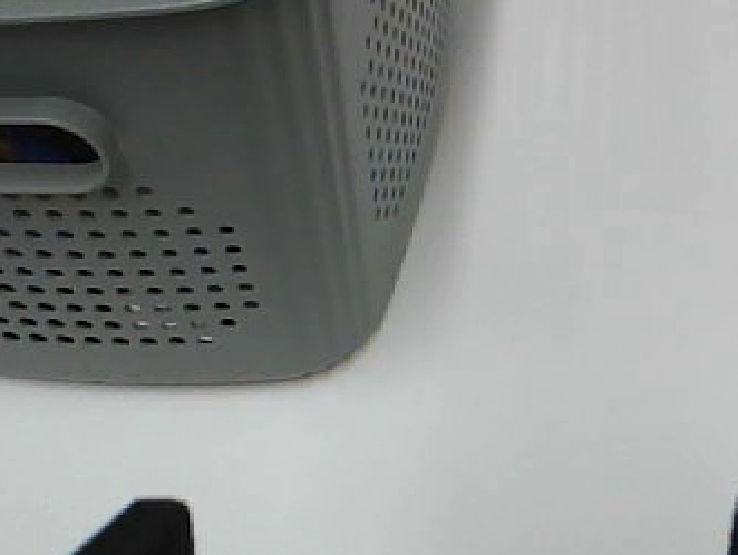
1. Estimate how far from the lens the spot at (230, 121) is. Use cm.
About 31.6 centimeters.
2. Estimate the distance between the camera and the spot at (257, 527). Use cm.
About 39.9 centimeters.
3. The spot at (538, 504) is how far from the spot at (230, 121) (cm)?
About 17.8 centimeters.
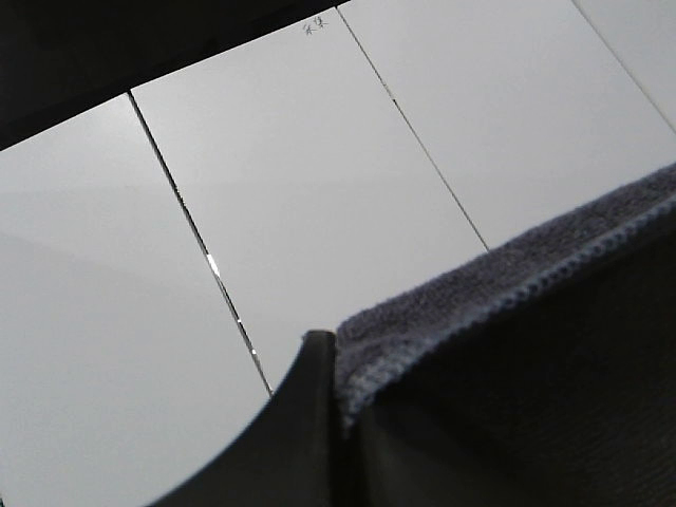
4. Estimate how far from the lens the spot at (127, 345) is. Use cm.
About 76.8 centimeters.
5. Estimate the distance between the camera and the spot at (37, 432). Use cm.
About 73.0 centimeters.
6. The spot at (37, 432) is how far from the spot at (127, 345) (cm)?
About 16.0 centimeters.
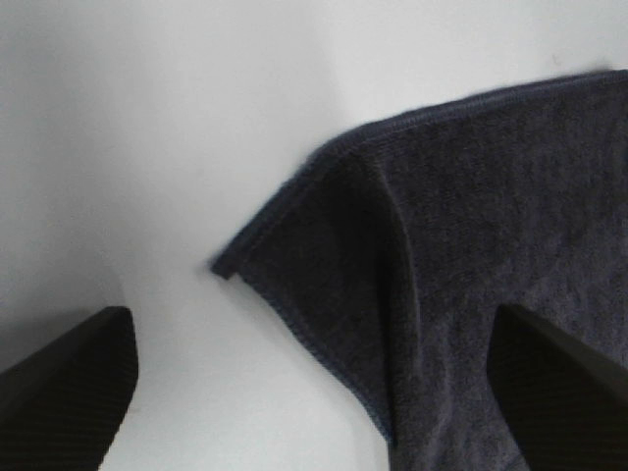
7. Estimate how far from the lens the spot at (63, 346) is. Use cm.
About 9.4 centimeters.
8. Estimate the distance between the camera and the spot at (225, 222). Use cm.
About 13.7 centimeters.
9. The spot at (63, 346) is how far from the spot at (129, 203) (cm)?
About 4.0 centimeters.
